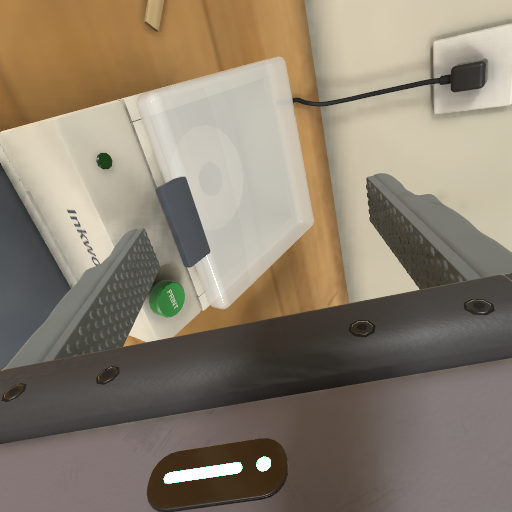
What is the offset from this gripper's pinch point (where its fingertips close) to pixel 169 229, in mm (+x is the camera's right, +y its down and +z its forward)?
(-53, 0, 39)

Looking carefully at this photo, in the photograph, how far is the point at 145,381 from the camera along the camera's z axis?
0.226 ft

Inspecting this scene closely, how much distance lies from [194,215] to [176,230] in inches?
0.61

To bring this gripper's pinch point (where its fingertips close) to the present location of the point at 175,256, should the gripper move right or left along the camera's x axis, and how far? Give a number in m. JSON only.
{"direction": "left", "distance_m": 0.051}

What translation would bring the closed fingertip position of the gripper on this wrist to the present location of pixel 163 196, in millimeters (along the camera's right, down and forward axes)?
(-50, -16, 10)

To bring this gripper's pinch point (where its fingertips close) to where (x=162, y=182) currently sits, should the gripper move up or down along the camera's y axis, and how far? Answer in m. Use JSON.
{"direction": "up", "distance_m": 0.027}

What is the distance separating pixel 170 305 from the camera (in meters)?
0.218

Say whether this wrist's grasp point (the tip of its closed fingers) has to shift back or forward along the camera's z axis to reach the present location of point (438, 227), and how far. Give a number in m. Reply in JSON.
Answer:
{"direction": "back", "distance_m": 0.071}

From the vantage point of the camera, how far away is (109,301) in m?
0.137

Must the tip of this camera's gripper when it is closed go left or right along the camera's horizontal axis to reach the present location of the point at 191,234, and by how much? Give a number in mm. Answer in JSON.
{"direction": "left", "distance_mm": 38}

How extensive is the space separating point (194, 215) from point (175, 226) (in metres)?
0.015

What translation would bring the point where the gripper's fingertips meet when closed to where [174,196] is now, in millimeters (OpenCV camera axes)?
(-45, -17, 15)

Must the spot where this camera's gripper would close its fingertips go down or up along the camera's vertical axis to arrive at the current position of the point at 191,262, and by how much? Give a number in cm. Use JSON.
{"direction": "down", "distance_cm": 2.0}

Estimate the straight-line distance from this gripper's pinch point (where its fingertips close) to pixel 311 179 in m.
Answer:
0.394

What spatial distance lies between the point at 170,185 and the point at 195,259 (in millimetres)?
46

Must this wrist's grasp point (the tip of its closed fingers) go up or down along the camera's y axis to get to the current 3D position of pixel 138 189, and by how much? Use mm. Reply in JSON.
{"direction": "up", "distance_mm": 21}

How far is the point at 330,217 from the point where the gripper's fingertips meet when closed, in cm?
45.7

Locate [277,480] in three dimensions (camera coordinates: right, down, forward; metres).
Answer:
(0.003, 0.028, 0.046)

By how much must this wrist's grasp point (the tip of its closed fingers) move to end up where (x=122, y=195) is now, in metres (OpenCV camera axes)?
(-0.072, -0.017, 0.011)

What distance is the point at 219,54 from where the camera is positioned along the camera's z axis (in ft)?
1.244
